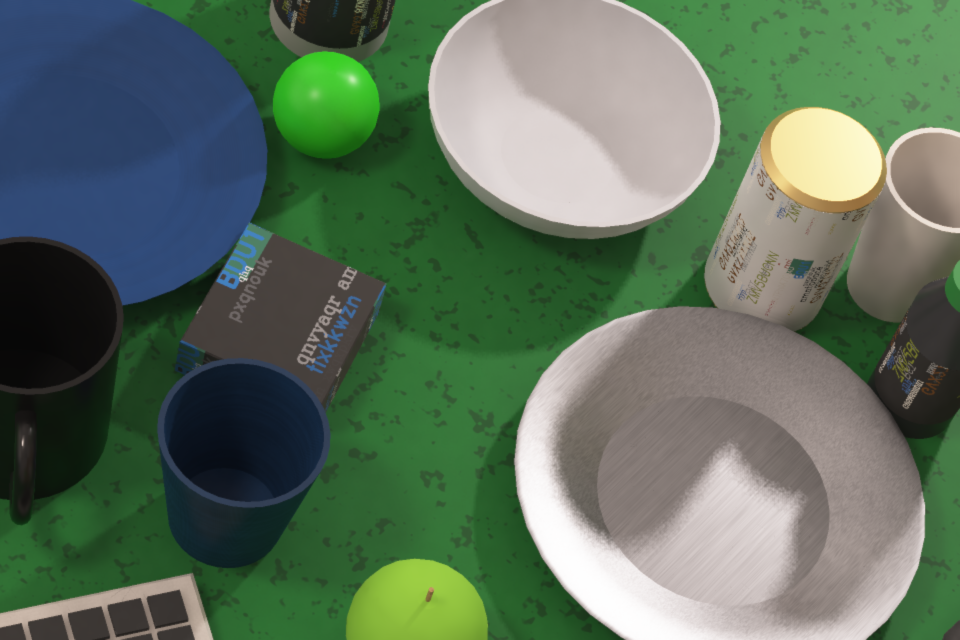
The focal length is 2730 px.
### What depth would a depth sensor at the camera report for the bowl at pixel (572, 115)? A rough figure will do.
I'd estimate 5ft.

### Is the mug at pixel (49, 349) in excess of 3ft from the lens?
yes

### how far away is the ball at pixel (326, 105) from the camera in this shot
A rough figure will do.
5ft or so.

### So how far away from us is the cup at pixel (902, 236) in this picture? A rough figure will do.
Somewhere near 5ft.

### Can you tell how far the spot at (621, 519) is from the camera? A rough figure will do.
Estimated at 5ft.

### quick q: the spot at (109, 109) under 2.1ft from the cam?
no

### What distance is the spot at (509, 438) from the camera at? A rough figure will do.
That's 5ft.

